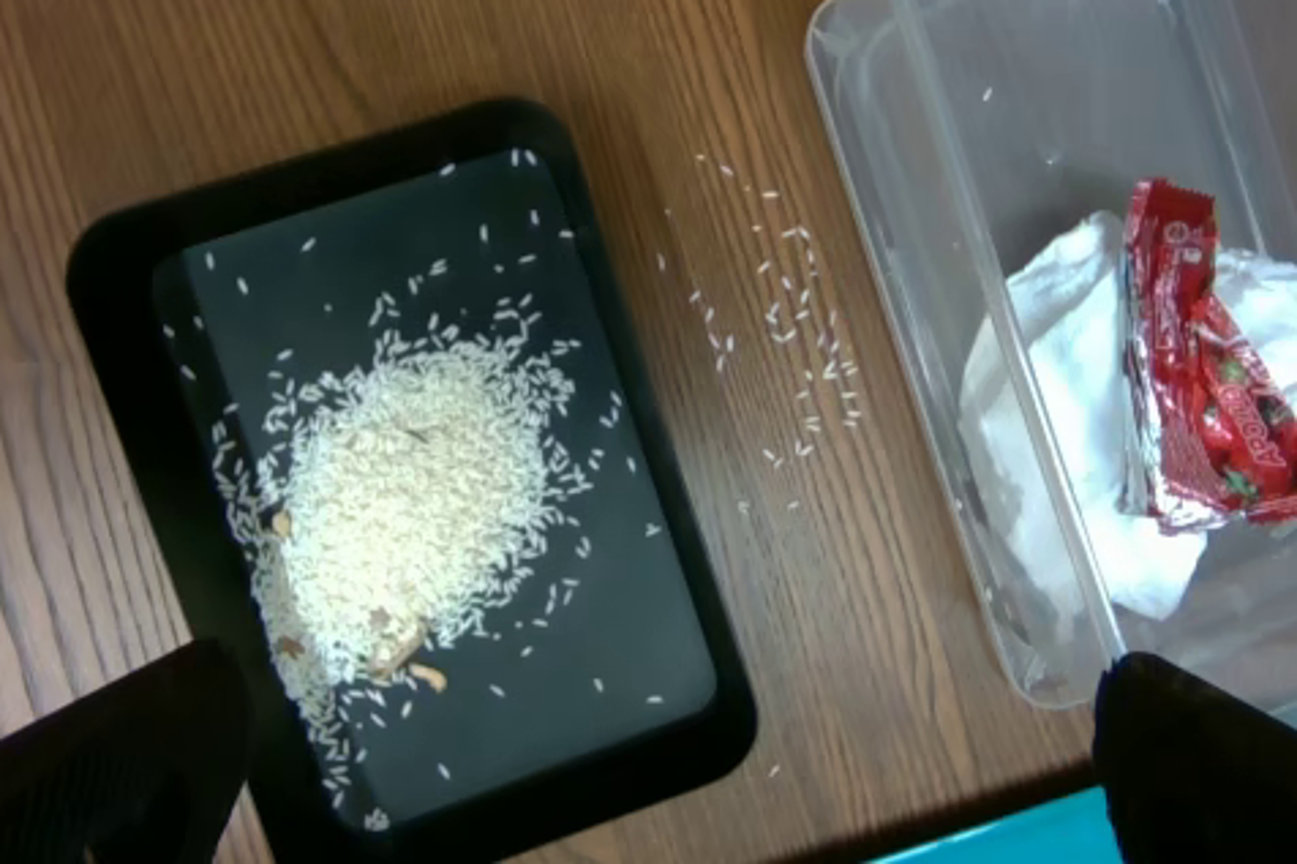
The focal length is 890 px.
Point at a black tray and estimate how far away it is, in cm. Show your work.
Pixel: (497, 772)
Endpoints: (171, 580), (658, 419)
Size in pixels = √((658 - 171)² + (580 - 419)²) = 513 px
Actual size ≈ 19.2 cm
Depth = focal length · actual size / size in pixels = 890 · 19.2 / 513 = 33.3 cm
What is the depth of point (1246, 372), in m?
0.33
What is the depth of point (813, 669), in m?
0.38
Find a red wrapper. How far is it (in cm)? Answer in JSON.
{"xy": [1224, 456], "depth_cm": 33.2}
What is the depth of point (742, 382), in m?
0.38
